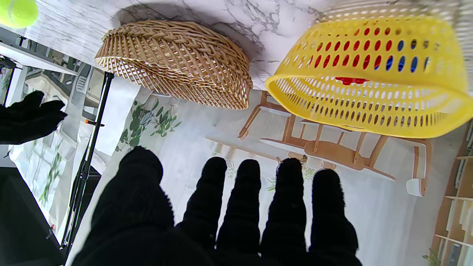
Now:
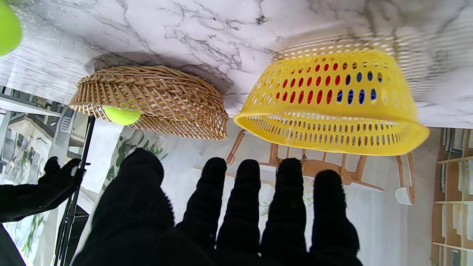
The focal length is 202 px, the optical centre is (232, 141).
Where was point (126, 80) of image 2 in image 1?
[155, 34]
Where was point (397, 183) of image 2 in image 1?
[410, 174]
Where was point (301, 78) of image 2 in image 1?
[347, 41]
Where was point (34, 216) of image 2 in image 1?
[50, 170]
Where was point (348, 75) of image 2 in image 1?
[400, 41]
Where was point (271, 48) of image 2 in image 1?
[316, 8]
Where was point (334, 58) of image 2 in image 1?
[386, 23]
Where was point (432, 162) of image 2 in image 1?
[451, 157]
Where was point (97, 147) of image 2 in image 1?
[110, 110]
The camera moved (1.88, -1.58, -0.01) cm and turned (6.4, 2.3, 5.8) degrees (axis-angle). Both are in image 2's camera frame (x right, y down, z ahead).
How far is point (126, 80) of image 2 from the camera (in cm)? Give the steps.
Match in image 1: (155, 34)
Lens distortion: small
With the camera's turn undone = (155, 34) rotated by (-6.4, -2.3, -5.8) degrees = (141, 68)
Disparity in x = 141 - 126 = 15 px
Pixels from centre = 141 - 232 = -91 px
Depth = (focal length * move right - pixels from centre * move ahead) / disparity = (202 * 1.88 - (-91) * (-0.01)) / 15 = (379.76 - 0.91) / 15 = 378.85 / 15 = 25.3 cm
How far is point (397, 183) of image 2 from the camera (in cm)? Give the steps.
Match in image 1: (410, 174)
Lens distortion: small
With the camera's turn undone = (410, 174) rotated by (-6.4, -2.3, -5.8) degrees = (403, 178)
Disparity in x = 403 - 397 = 6 px, too small to triangulate
Estimated depth ~ 59.1 cm
